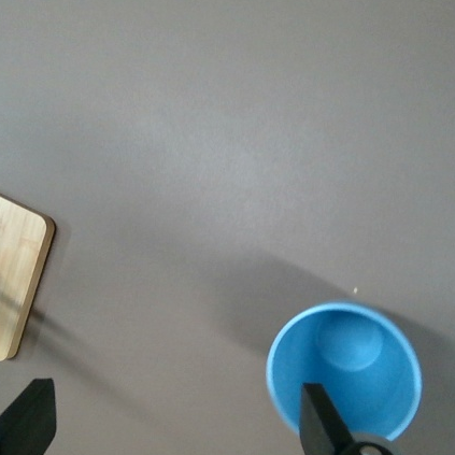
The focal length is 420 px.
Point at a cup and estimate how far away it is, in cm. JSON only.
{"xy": [341, 345], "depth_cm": 31.7}
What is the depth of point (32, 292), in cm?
42.1
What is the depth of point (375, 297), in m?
0.31
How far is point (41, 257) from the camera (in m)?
0.41
